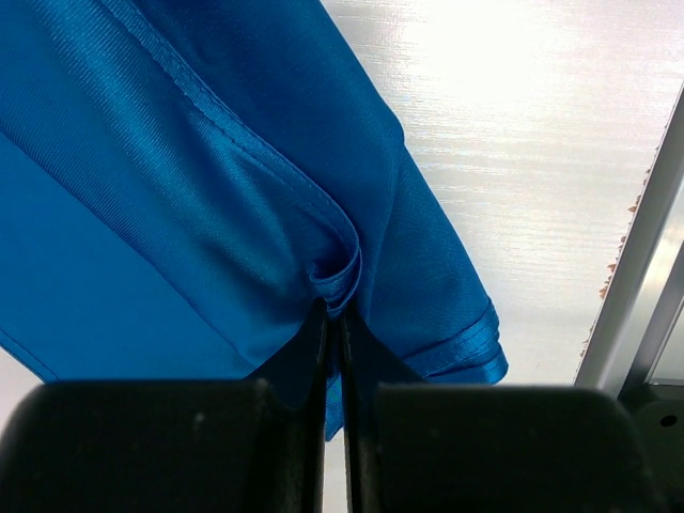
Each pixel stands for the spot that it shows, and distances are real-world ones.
Prompt: distance from the spot at [650, 211] to the spot at [95, 71]? Reply in plain English.
Response: ~0.180 m

Prompt: Checking: how far is the spot at [224, 293] from the spot at [587, 294]? Reply in plain English.
Response: Roughly 0.132 m.

Prompt: If I'm looking through this camera, how far away is the spot at [650, 211]? Reply in plain English.
Response: Close to 0.140 m.

Prompt: Please report the distance between the lens and the spot at [561, 289]. Reply in plain English.
Response: Depth: 0.153 m.

Prompt: i need the depth for the spot at [317, 362]
Reply in plain English.
Response: Around 0.091 m.

